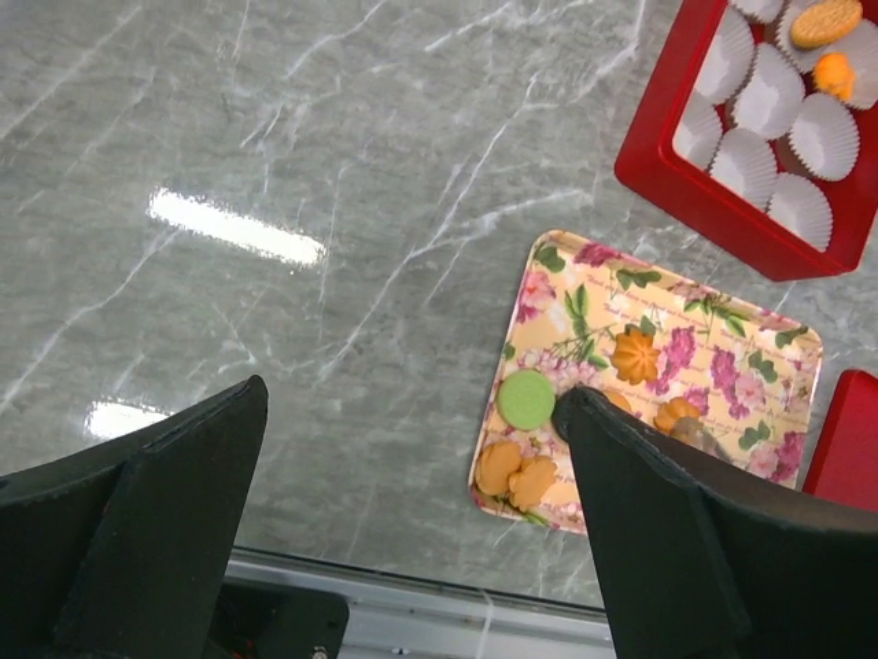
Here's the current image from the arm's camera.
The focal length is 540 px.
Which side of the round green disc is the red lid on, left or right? Right.
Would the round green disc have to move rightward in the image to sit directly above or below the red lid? Yes.
